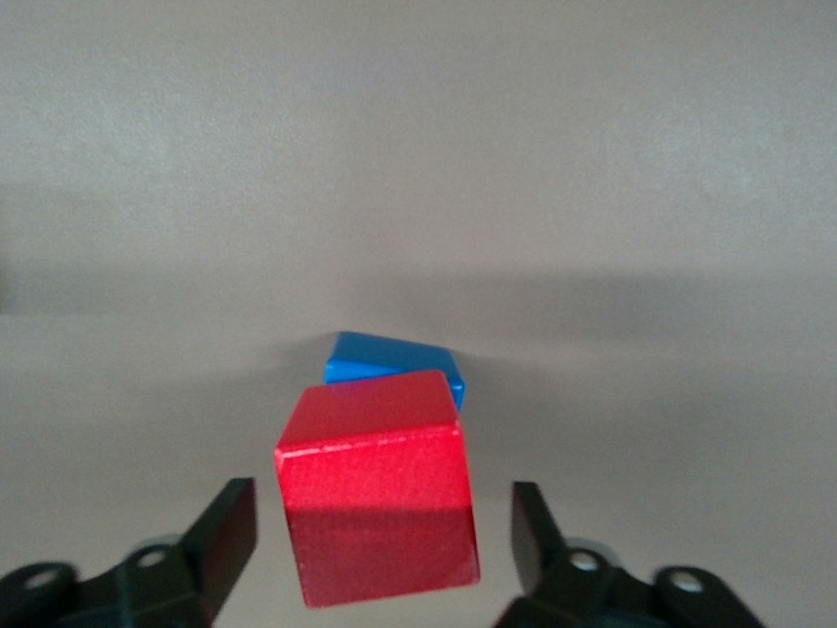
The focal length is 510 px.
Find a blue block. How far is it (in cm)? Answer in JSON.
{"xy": [361, 356], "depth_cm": 18.6}
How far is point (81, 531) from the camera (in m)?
0.22
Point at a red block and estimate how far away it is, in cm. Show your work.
Pixel: (370, 450)
Endpoints: (283, 502), (467, 474)
Size in pixels = √((467 − 283)² + (502 − 474)²) = 186 px
Actual size ≈ 4.7 cm
Depth = focal length × actual size ÷ size in pixels = 510 × 4.7 ÷ 186 = 12.9 cm
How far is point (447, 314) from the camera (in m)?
0.21
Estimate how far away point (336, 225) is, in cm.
20.7
